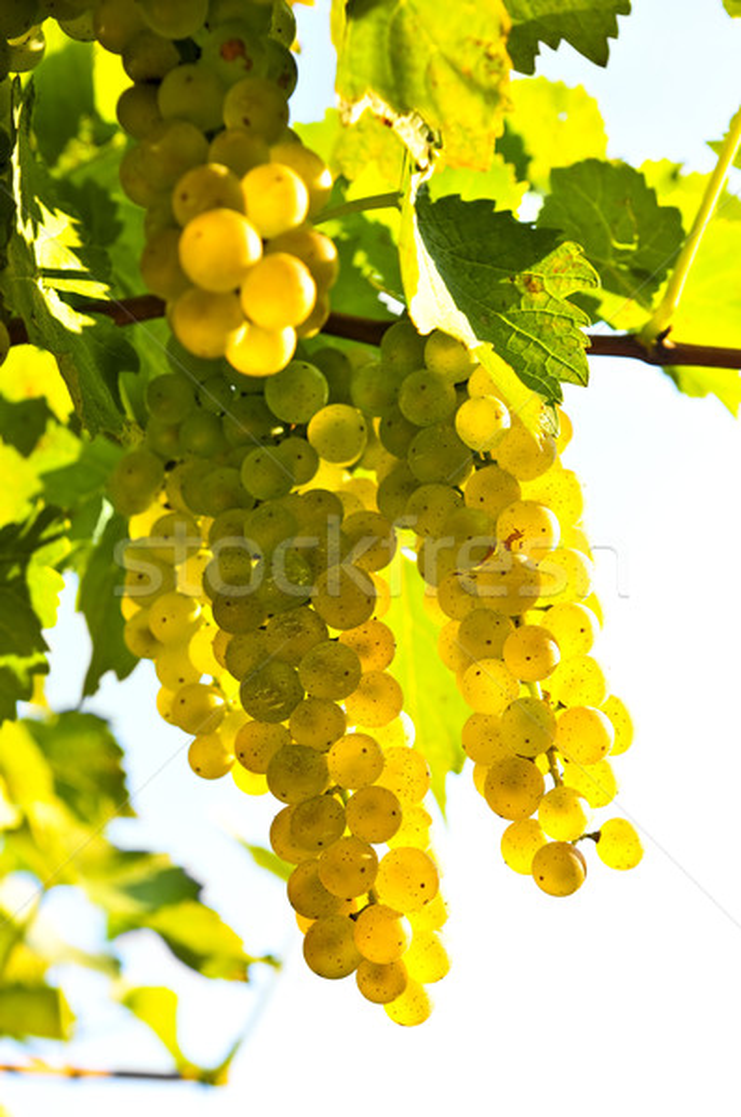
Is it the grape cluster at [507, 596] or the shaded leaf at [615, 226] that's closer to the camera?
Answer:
grape cluster
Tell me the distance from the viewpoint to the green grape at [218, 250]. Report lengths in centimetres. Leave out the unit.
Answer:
28.8
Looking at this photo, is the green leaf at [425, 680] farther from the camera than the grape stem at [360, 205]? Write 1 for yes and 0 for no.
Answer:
1
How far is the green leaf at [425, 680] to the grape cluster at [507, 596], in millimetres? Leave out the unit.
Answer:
114
